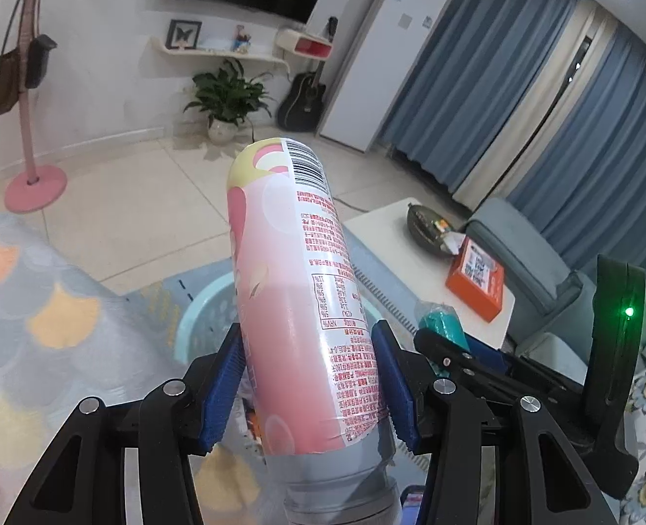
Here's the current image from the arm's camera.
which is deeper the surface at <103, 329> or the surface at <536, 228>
The surface at <536, 228> is the farther one.

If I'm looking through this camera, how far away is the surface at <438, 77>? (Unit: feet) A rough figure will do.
That's 7 feet.

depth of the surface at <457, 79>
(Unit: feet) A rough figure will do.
Looks like 7 feet.

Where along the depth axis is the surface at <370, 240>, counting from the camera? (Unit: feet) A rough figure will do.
It's roughly 3 feet from the lens.

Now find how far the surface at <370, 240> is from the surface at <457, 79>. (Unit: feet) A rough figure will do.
It's about 7 feet.

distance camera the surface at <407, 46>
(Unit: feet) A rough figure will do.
6 feet.

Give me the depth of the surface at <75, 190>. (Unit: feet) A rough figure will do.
Its depth is about 3 feet.

